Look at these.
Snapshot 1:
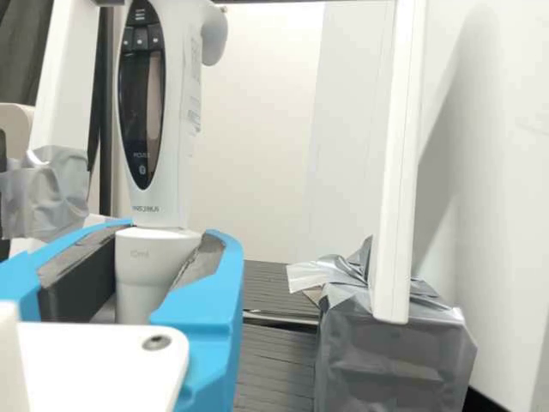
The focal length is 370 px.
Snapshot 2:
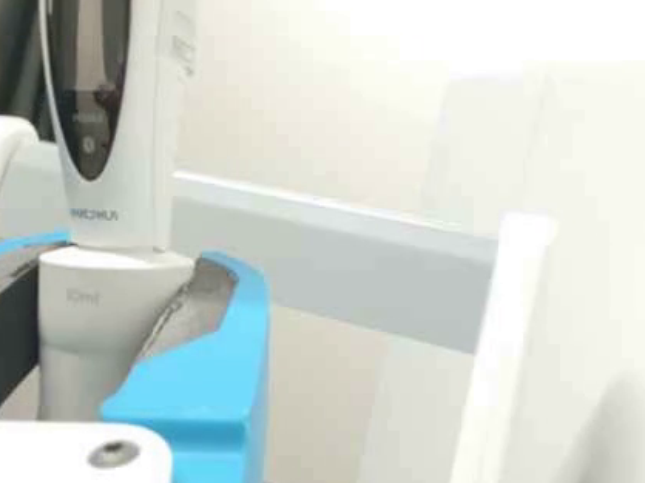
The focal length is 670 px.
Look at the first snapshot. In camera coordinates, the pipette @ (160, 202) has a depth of 0.122m.
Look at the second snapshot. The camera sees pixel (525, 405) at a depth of 0.368m.
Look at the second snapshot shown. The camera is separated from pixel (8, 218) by 0.346m.
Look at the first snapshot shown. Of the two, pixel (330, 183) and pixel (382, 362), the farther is pixel (330, 183).
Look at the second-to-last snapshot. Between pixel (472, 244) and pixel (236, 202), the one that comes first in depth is pixel (472, 244).
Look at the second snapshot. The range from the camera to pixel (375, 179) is 1.034m.
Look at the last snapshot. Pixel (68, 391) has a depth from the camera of 0.124m.
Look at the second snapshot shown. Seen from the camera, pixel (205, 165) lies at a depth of 1.125m.
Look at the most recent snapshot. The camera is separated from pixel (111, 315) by 0.119m.
